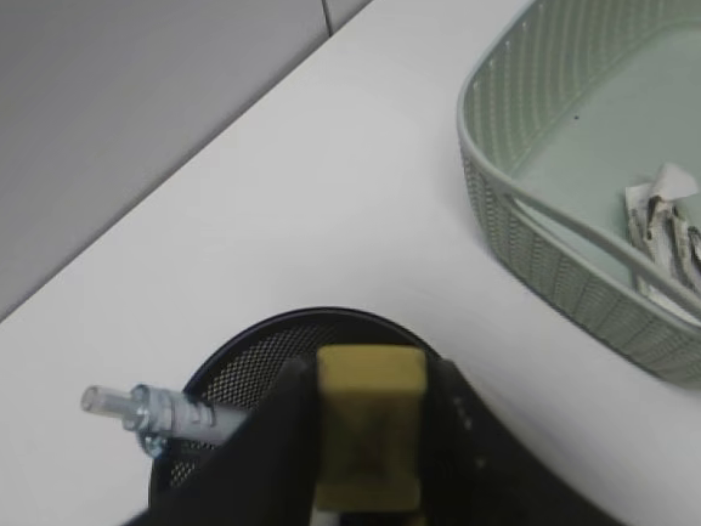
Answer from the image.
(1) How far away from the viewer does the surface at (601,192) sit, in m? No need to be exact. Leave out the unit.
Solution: 0.27
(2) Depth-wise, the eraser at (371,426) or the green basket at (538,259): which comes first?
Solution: eraser
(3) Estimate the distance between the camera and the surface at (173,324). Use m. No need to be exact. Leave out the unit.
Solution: 0.27
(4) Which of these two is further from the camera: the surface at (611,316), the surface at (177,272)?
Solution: surface at (177,272)
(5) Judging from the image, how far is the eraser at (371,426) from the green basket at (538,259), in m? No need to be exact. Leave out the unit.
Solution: 0.11
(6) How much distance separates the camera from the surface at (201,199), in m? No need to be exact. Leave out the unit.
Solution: 0.30
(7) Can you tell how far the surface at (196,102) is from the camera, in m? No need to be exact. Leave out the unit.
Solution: 0.29
